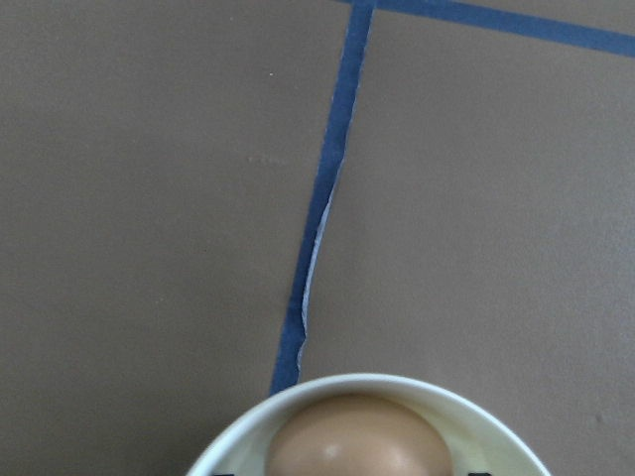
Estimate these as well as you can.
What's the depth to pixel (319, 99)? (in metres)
0.195 m

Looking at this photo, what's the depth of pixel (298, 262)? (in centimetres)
18.5 cm

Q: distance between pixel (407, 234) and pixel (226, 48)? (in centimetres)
11.1 cm

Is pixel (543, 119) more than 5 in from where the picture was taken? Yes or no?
Yes

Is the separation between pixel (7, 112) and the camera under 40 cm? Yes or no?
Yes

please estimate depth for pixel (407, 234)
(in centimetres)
18.7 cm

